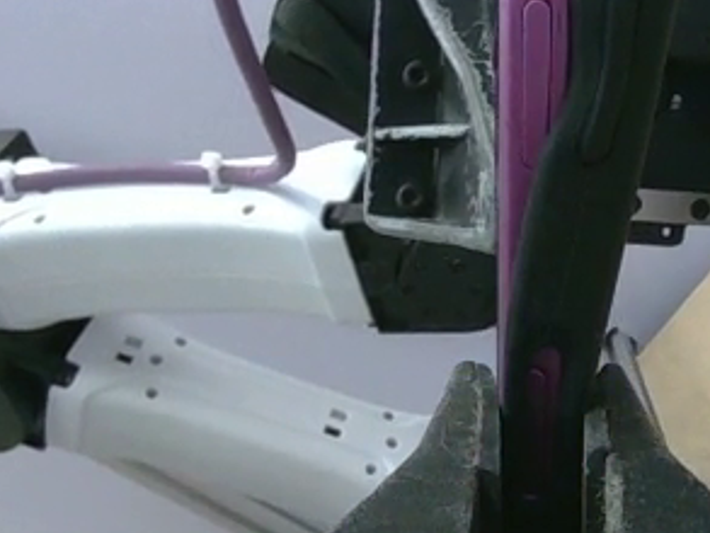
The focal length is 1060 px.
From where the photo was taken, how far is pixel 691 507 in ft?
0.293

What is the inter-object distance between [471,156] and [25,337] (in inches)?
12.58

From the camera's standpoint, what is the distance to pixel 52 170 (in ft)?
1.550

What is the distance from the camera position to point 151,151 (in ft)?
2.542

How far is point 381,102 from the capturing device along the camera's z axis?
26.0 centimetres

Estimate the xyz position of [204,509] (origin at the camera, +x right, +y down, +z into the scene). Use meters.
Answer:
(-0.116, 0.196, 0.883)

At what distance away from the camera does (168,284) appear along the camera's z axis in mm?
449

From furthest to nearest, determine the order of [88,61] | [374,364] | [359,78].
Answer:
[374,364]
[88,61]
[359,78]

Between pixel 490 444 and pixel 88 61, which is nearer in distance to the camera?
pixel 490 444

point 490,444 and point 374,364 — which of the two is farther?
point 374,364

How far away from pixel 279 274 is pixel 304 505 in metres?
0.156

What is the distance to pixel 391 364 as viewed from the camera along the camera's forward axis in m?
0.844

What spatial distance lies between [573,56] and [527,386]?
0.035 meters

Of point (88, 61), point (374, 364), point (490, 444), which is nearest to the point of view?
point (490, 444)

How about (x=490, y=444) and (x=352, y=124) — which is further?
(x=352, y=124)

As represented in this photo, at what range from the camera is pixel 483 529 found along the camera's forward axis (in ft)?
0.286

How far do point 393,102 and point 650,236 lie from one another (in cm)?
7.8

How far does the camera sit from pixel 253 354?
0.850 metres

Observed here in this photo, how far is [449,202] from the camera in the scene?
249mm

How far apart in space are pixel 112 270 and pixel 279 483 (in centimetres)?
13.9

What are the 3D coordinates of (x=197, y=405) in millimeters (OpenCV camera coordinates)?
(-71, 66, 516)

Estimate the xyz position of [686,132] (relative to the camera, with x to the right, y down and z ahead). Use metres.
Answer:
(0.091, -0.037, 0.280)
